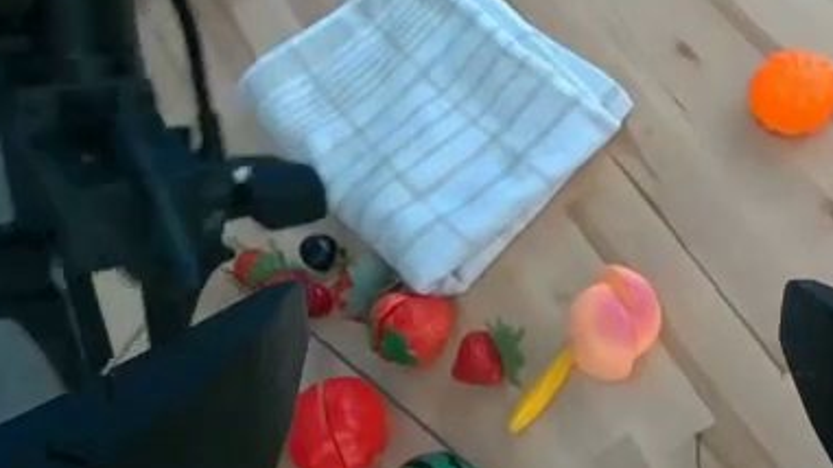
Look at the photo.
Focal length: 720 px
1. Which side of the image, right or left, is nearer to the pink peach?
right
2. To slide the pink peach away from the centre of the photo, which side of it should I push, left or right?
left
